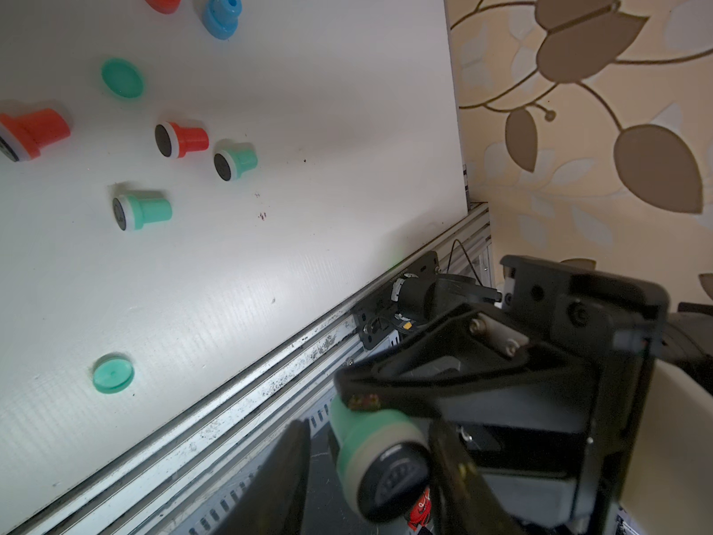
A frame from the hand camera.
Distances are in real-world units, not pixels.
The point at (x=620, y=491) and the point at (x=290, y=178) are 33.3 cm apart.
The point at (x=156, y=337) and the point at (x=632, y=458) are 32.4 cm apart.
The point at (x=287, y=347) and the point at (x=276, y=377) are 3.3 cm apart.
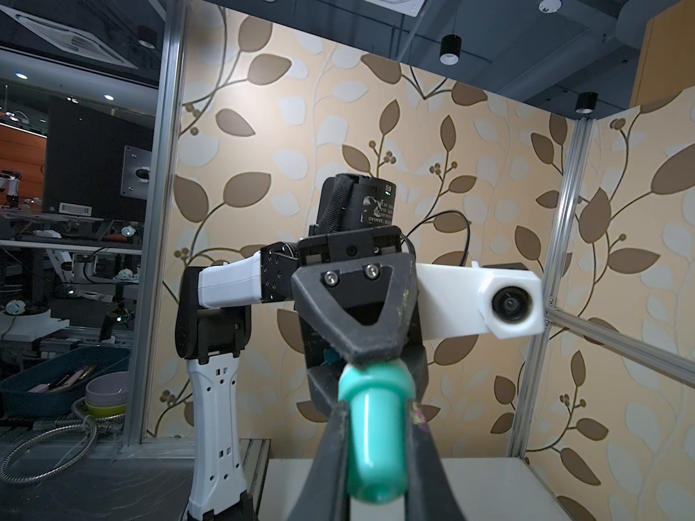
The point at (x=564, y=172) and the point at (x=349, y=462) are 100.0 cm apart.
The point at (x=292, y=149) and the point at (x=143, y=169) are 41.2 cm apart.
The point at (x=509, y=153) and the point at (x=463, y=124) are 15.5 cm apart.
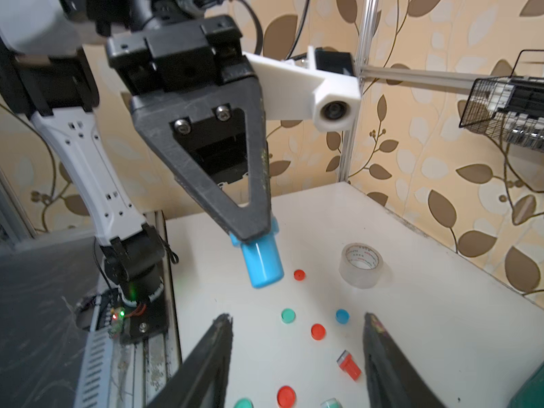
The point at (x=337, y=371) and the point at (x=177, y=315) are 30.9 cm apart.
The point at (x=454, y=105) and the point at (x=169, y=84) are 71.2 cm apart.
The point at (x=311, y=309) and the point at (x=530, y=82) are 52.7 cm apart.
